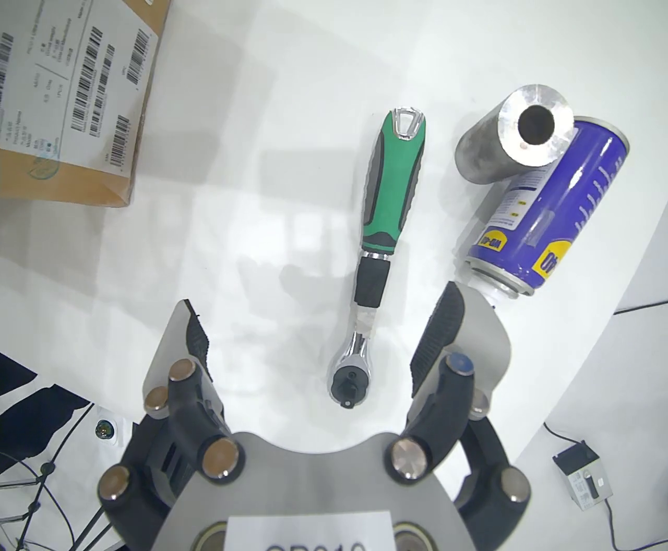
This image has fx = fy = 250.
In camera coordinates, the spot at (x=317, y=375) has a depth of 20 cm.
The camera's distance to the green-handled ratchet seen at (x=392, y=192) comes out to 14 cm.
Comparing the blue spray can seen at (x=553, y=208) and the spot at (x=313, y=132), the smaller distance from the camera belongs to the blue spray can seen at (x=553, y=208).
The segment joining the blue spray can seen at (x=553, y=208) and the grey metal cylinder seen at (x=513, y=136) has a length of 4 cm.
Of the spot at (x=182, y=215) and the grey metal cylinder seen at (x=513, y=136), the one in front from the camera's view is the grey metal cylinder seen at (x=513, y=136).
